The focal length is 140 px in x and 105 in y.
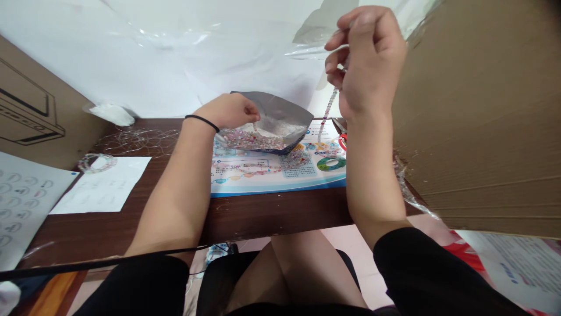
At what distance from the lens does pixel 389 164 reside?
0.617 ft

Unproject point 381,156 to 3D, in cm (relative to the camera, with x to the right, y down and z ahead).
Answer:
(13.2, -0.5, 18.1)

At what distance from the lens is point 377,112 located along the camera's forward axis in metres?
0.148

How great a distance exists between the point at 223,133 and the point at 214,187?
18.2cm

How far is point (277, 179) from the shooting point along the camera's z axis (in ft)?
1.030

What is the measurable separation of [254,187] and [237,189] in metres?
0.036

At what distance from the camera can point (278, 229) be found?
256 millimetres

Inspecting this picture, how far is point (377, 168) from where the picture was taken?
187 millimetres

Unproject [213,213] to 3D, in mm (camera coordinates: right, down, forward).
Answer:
(-121, 136, 261)

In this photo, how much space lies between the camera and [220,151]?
13.55 inches

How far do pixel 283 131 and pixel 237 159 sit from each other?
0.159 m

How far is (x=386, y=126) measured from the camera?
15.7cm

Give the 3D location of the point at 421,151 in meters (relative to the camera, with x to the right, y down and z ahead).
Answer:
(0.310, -0.022, 0.304)

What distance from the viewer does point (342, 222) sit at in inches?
10.89

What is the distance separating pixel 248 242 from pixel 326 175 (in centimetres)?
80.1

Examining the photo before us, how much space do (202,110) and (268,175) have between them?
20.6 cm

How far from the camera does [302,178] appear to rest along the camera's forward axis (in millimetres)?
321

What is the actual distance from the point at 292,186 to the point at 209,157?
7.40 inches
